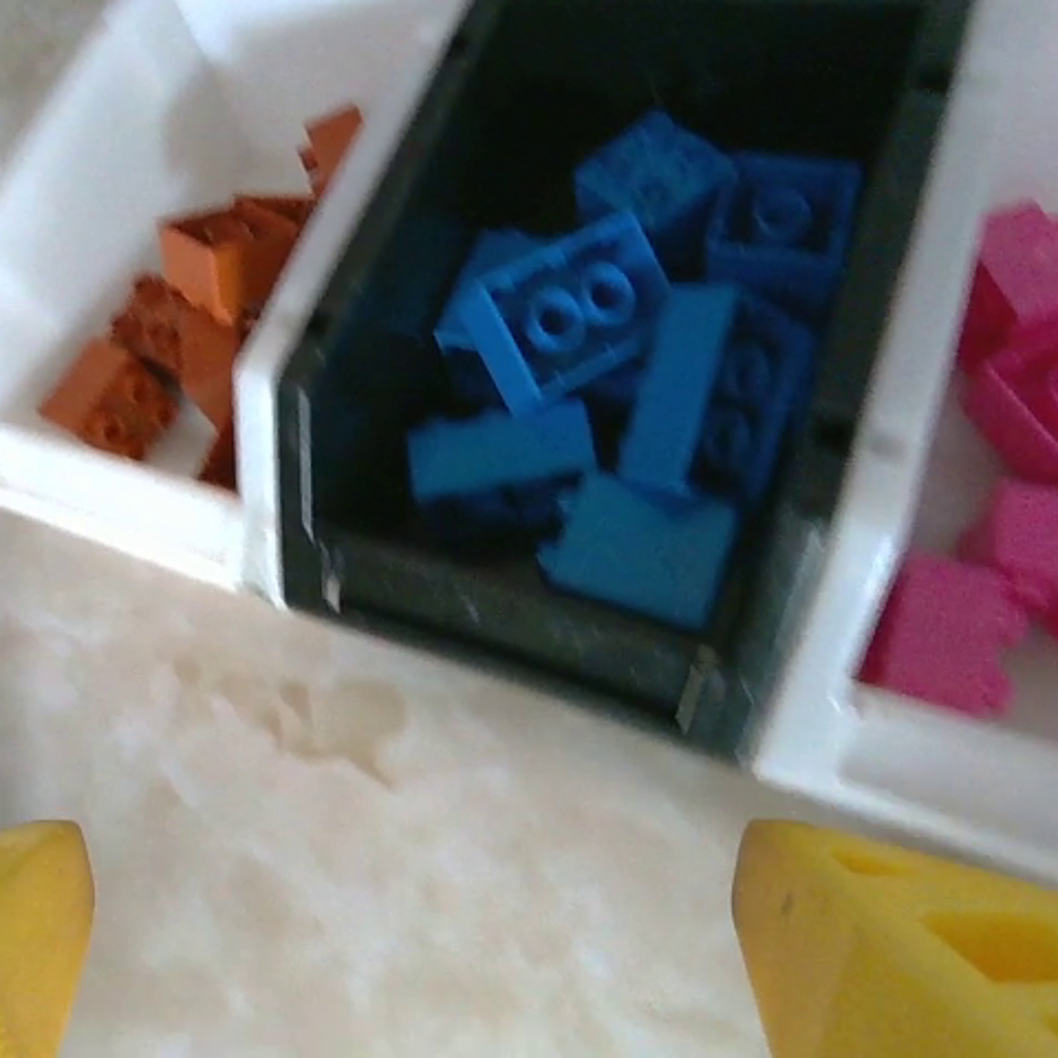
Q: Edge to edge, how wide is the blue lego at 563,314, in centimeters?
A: 3.5 cm
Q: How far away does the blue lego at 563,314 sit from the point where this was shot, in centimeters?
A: 21.7 cm
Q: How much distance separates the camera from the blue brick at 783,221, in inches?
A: 8.6 in
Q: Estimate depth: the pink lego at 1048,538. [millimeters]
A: 184 mm
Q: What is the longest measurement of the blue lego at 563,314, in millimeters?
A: 51 mm
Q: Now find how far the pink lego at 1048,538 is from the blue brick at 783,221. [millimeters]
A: 98 mm
